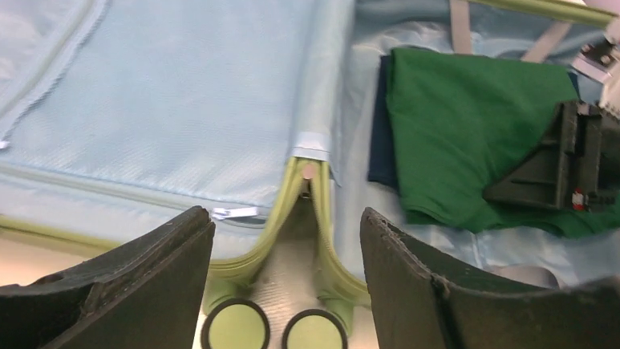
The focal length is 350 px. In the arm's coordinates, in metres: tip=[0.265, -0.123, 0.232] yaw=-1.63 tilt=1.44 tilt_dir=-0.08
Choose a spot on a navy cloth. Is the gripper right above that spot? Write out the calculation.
Navy cloth: pixel (382, 176)
Where the gripper would land: (263, 278)
Offset right in the image ~ 0.138 m
Offset up in the image ~ 0.146 m
Image right, in the arm's axes = (cos(yaw), sin(yaw)) = (cos(-1.63), sin(-1.63)) = (-0.059, -0.998)
Image up, in the arm's axes = (-sin(yaw), cos(yaw)) = (0.998, -0.059)
Move = offset right * image right + offset up * image up = 0.138 * (-0.059, -0.998) + 0.146 * (0.998, -0.059) = (0.138, -0.146) m
Goal = tip + move = (0.265, -0.123) + (0.138, -0.146) = (0.403, -0.269) m
Length of the move = sqrt(0.138**2 + (-0.146)**2) = 0.201 m
Lined up (within 0.02 m)? 0.201 >= 0.02, so no
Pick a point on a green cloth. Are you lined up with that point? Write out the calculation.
Green cloth: pixel (470, 103)
Where the gripper would land: (263, 278)
Offset right in the image ~ 0.235 m
Offset up in the image ~ 0.223 m
Image right, in the arm's axes = (cos(yaw), sin(yaw)) = (cos(-1.63), sin(-1.63)) = (-0.059, -0.998)
Image up, in the arm's axes = (-sin(yaw), cos(yaw)) = (0.998, -0.059)
Move = offset right * image right + offset up * image up = 0.235 * (-0.059, -0.998) + 0.223 * (0.998, -0.059) = (0.209, -0.248) m
Goal = tip + move = (0.265, -0.123) + (0.209, -0.248) = (0.474, -0.371) m
Length of the move = sqrt(0.209**2 + (-0.248)**2) = 0.324 m
Lined up (within 0.02 m)? 0.324 >= 0.02, so no
